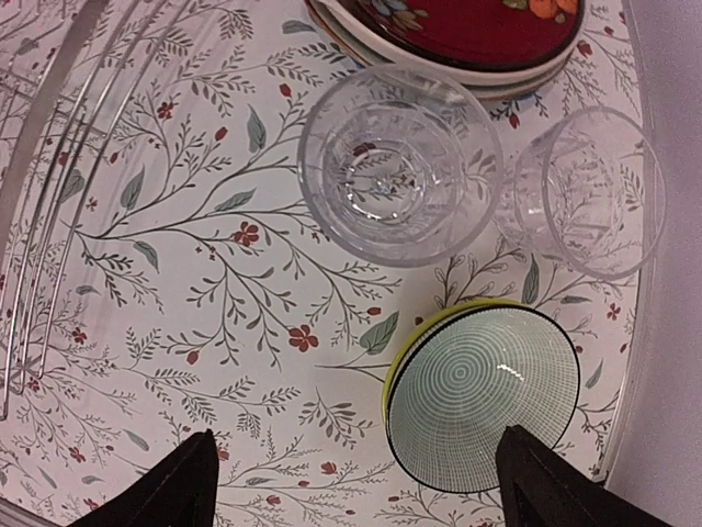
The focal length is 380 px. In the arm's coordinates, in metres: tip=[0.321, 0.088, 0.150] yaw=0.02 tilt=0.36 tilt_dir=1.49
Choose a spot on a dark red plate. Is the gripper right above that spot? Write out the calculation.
Dark red plate: at (478, 35)
Spot straight below the gripper: (346, 324)
Error right in the picture ~ 0.077 m
Error up in the picture ~ 0.171 m
Picture right, in the arm's axes = (cos(yaw), sin(yaw)) = (cos(0.02), sin(0.02)) = (1.000, 0.020)
Picture up, in the arm's axes = (-sin(yaw), cos(yaw)) = (-0.020, 1.000)
Move = error right * picture right + error up * picture up = 0.077 * (1.000, 0.020) + 0.171 * (-0.020, 1.000) = (0.074, 0.173) m
New position = tip + move = (0.321, 0.088) + (0.074, 0.173) = (0.395, 0.261) m
Distance to move = sqrt(0.074**2 + 0.173**2) = 0.188 m
Lined up (within 0.02 m)? 0.188 >= 0.02, so no
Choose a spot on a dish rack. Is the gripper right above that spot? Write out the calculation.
Dish rack: at (67, 96)
Spot straight below the gripper: (346, 324)
Error right in the picture ~ -0.217 m
Error up in the picture ~ 0.177 m
Picture right, in the arm's axes = (cos(yaw), sin(yaw)) = (cos(0.02), sin(0.02)) = (1.000, 0.020)
Picture up, in the arm's axes = (-sin(yaw), cos(yaw)) = (-0.020, 1.000)
Move = error right * picture right + error up * picture up = -0.217 * (1.000, 0.020) + 0.177 * (-0.020, 1.000) = (-0.221, 0.173) m
New position = tip + move = (0.321, 0.088) + (-0.221, 0.173) = (0.100, 0.261) m
Distance to move = sqrt((-0.221)**2 + 0.173**2) = 0.281 m
Lined up (within 0.02 m)? 0.281 >= 0.02, so no
